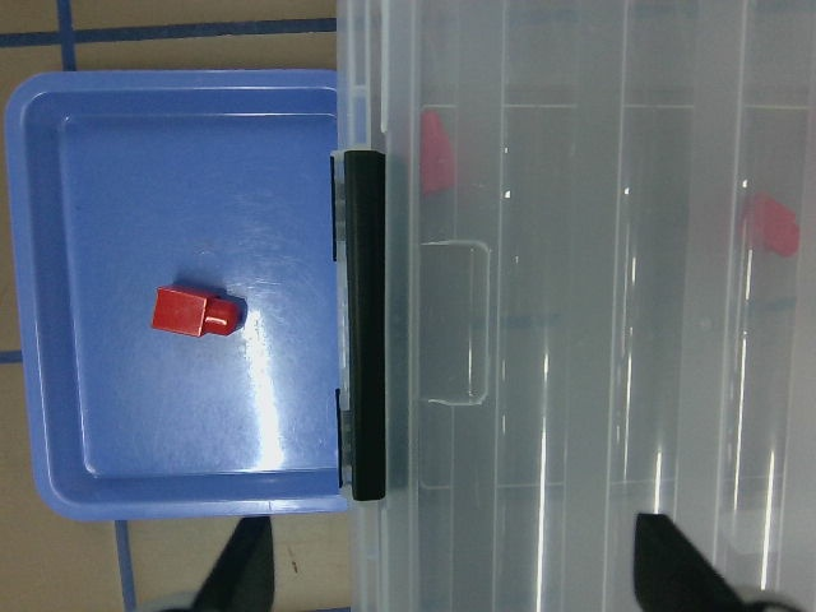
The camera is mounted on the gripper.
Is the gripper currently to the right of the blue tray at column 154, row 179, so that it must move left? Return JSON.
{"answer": true}
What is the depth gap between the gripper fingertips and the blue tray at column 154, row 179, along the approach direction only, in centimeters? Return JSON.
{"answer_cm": 30.7}
